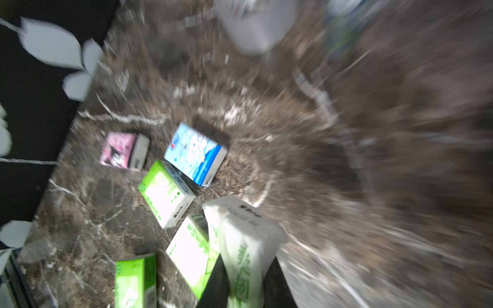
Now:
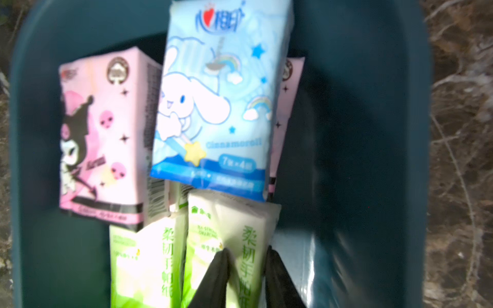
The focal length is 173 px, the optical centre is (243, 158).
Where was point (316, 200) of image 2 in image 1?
out of view
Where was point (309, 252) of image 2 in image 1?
out of view
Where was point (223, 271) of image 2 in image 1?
on the gripper
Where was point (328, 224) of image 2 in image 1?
out of view
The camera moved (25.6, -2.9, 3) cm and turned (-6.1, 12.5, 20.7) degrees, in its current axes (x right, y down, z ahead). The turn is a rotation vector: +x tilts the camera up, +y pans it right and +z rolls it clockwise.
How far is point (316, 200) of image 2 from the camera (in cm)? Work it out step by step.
Same point in image 1: out of view, so can't triangulate
Depth by eye ≈ 11.5 cm
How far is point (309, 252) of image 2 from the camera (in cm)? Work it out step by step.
Same point in image 1: out of view, so can't triangulate
Depth by eye ≈ 11.8 cm
